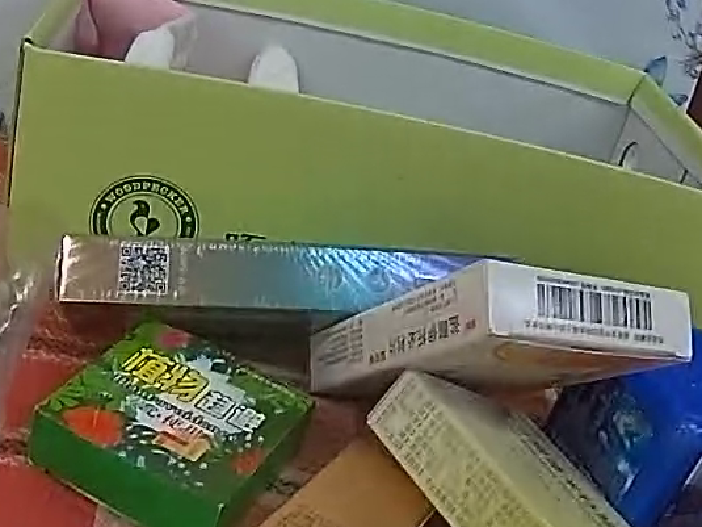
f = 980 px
Q: Give the depth of the green box at [168, 433] relative to the camera.
A: ~256 millimeters
Q: Find the true width of the green box at [168, 433].
A: ~61 millimeters
Q: Depth to the green-rimmed box at [431, 130], please.
A: ~298 millimeters
